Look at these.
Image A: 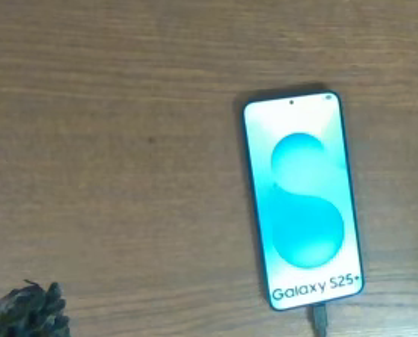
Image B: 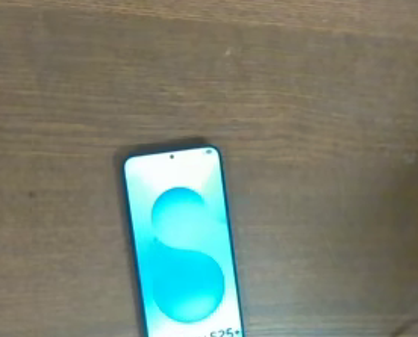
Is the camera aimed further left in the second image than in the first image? No
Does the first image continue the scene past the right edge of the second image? No
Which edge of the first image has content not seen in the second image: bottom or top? Bottom
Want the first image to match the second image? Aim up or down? Up
